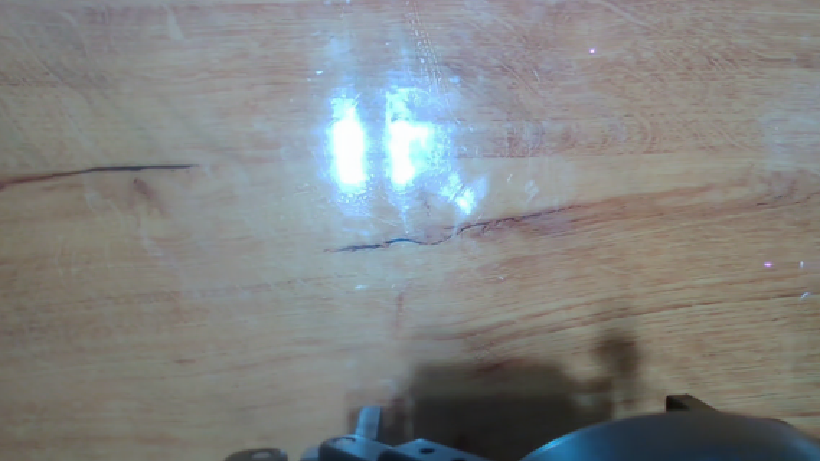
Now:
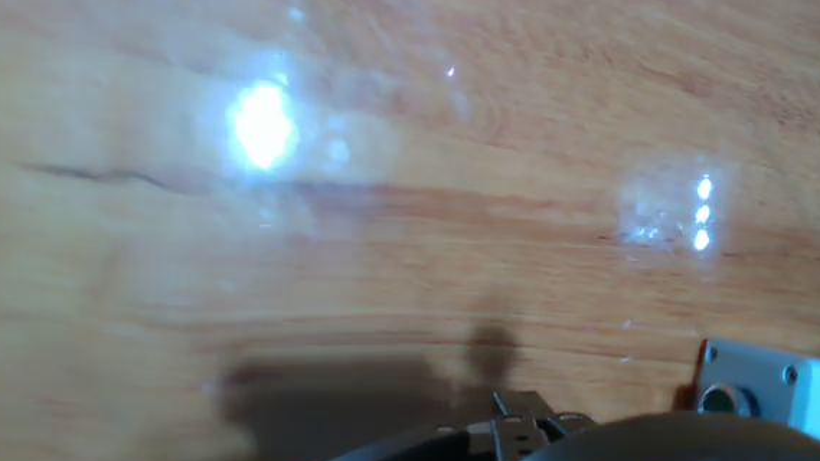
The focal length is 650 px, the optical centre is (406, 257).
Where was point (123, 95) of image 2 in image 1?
[380, 188]
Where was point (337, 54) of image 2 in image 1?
[516, 118]
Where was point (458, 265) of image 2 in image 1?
[643, 251]
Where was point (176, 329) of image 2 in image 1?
[448, 339]
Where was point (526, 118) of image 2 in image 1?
[673, 125]
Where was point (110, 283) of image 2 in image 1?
[399, 316]
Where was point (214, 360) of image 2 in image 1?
[478, 356]
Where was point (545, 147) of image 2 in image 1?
[693, 144]
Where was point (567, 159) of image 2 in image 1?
[714, 148]
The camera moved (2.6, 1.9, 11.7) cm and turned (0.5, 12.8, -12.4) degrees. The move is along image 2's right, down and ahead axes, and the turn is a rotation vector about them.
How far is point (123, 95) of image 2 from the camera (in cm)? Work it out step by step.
Match in image 1: (380, 188)
Lens distortion: small
Without the rotation = (380, 188) rotated by (-0.5, -12.8, 12.4) degrees = (248, 171)
Shift in x = 248 - 123 = 125 px
Pixels from centre = 248 - 406 = -158 px
Depth = (focal length * move right - pixels from centre * move ahead) / shift = (650 * 2.6 - (-158) * 11.7) / 125 = (1690 - (-1848.6)) / 125 = 3538.6 / 125 = 28.3 cm
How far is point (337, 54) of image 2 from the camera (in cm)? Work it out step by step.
Match in image 1: (516, 118)
Lens distortion: small
Without the rotation = (516, 118) rotated by (-0.5, -12.8, 12.4) degrees = (397, 137)
Shift in y = 137 - 54 = 83 px
Pixels from centre = 137 - 257 = -120 px
Depth = (focal length * move down - pixels from centre * move ahead) / shift = (650 * 1.9 - (-120) * 11.7) / 83 = (1235 - (-1404)) / 83 = 2639 / 83 = 31.8 cm
